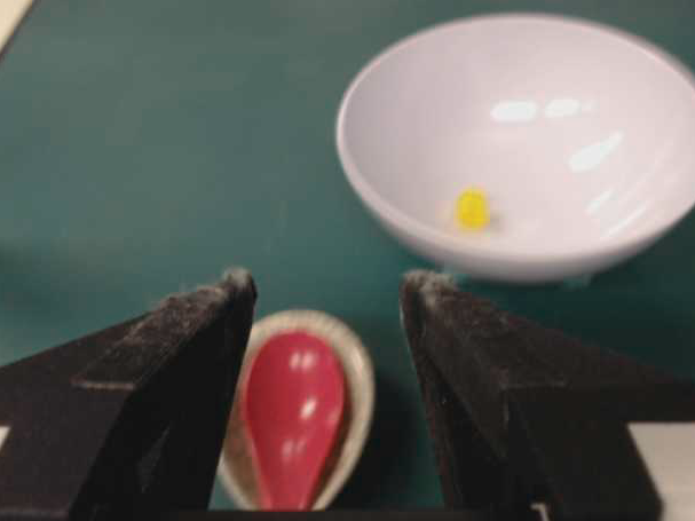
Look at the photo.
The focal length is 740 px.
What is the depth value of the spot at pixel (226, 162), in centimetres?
42
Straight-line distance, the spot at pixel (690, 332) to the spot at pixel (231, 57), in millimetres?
327
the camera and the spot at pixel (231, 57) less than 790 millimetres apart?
yes
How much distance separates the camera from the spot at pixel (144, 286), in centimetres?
37
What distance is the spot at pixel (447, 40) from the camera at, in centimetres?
37
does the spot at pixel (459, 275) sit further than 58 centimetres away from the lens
no
